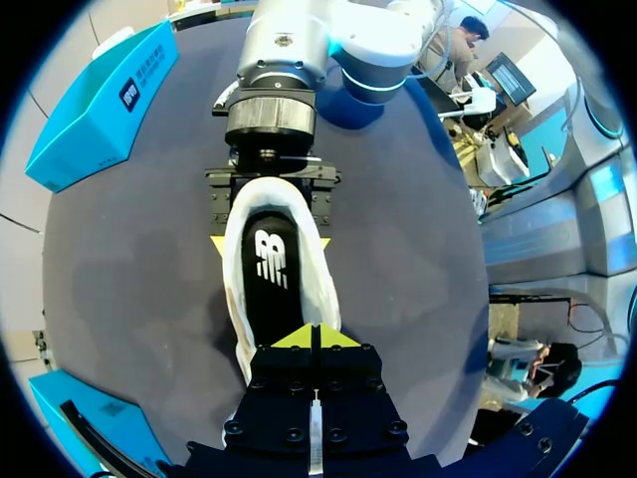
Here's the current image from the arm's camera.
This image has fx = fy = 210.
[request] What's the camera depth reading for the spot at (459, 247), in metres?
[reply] 0.306 metres.
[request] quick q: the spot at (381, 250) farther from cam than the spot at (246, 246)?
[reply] Yep.
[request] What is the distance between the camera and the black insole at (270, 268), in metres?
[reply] 0.206 metres.
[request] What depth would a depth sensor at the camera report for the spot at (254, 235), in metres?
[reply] 0.204 metres.
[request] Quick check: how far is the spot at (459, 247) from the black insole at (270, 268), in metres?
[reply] 0.311 metres.
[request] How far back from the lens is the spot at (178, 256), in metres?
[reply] 0.226 metres.
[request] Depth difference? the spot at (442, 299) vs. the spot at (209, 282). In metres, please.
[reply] 0.053 metres.
